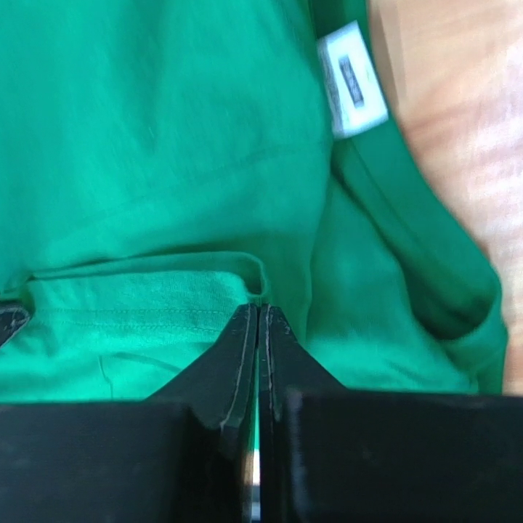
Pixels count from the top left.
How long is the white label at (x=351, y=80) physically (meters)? 0.03 m.
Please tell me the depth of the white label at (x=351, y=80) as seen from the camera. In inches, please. 6 in.
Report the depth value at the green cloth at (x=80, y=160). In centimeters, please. 20 cm.
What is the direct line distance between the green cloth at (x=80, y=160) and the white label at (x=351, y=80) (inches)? 5 in.
